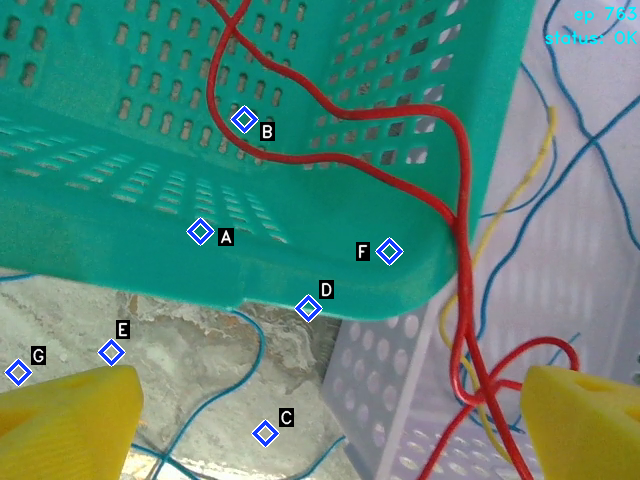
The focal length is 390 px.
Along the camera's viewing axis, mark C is 21 cm out.
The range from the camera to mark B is 19 cm.
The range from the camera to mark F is 12 cm.
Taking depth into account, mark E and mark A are 12 cm apart.
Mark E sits 18 cm from the camera.
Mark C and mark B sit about 16 cm from each other.
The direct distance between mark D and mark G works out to 15 cm.
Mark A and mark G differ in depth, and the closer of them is mark A.
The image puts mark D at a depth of 10 cm.
